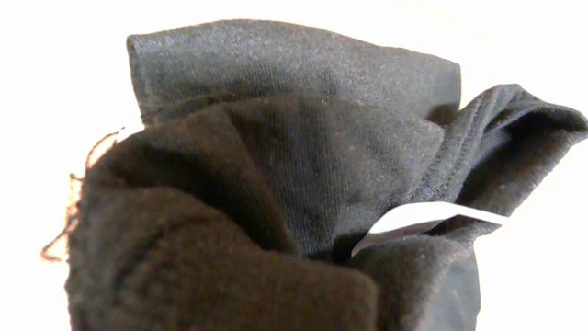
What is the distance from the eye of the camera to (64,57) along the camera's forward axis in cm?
35.6

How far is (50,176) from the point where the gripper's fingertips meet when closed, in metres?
0.35

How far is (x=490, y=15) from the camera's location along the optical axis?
1.240ft

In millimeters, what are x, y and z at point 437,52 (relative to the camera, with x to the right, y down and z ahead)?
(175, -140, 365)

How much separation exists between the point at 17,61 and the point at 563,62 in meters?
0.66

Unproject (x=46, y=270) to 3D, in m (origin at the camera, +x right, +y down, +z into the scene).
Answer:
(-0.249, 0.104, 0.296)

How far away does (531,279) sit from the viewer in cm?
29.6

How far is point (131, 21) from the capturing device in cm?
37.2

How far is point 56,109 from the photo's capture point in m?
0.34

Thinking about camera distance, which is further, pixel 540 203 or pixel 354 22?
pixel 354 22

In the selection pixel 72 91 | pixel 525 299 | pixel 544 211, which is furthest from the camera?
pixel 72 91

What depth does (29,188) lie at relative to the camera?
31.7 centimetres

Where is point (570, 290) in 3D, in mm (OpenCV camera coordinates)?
(273, 123, 294)

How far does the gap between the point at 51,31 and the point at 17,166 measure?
17.1cm

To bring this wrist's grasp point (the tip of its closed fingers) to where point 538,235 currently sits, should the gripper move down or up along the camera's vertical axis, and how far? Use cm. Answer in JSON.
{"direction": "down", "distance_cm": 3.9}

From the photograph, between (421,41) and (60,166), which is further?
(421,41)

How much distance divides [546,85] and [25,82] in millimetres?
618

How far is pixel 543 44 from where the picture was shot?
0.37 m

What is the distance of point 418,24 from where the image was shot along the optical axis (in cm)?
37.6

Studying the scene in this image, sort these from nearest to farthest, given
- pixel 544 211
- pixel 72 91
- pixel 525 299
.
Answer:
1. pixel 525 299
2. pixel 544 211
3. pixel 72 91

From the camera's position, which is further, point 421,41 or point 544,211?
point 421,41

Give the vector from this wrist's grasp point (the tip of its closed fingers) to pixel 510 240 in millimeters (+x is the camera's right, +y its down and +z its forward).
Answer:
(224, 43, 211)

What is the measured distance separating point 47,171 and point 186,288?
0.33 meters

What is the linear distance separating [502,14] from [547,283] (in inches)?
12.73

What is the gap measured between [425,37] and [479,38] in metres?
0.07

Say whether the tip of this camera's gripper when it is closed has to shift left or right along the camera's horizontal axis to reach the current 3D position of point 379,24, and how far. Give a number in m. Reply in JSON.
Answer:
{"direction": "right", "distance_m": 0.108}

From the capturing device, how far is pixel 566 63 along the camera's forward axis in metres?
0.36
